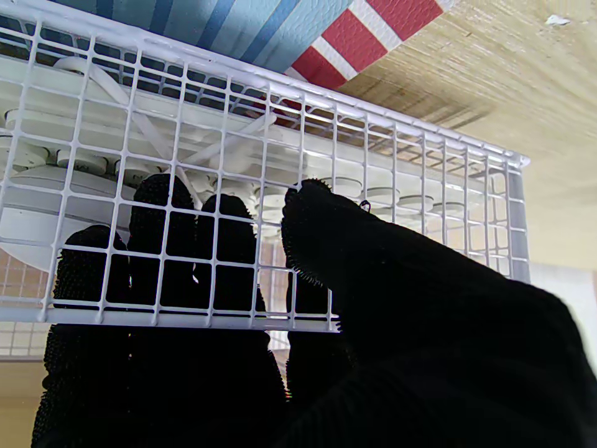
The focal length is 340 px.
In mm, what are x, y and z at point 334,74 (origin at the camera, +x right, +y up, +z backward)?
(14, 61, -143)

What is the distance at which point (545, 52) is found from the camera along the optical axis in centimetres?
13.5

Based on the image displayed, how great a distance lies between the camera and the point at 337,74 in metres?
0.143

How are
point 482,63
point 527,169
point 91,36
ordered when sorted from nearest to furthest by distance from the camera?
point 91,36 < point 482,63 < point 527,169

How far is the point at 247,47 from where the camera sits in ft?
0.406

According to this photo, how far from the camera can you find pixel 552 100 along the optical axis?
167mm

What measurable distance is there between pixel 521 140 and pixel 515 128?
0.062ft

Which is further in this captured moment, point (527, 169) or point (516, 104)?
point (527, 169)

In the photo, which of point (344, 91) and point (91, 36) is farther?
point (344, 91)

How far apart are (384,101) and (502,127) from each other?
0.074 meters

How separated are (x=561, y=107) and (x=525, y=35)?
6.5 centimetres

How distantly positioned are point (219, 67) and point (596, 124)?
0.619 ft

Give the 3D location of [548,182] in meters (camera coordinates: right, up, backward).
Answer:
(0.184, 0.031, -0.276)

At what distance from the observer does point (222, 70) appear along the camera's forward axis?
0.374 ft

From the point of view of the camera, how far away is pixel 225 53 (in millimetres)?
124

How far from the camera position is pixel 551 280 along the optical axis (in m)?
0.770

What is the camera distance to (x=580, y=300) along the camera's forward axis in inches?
30.34
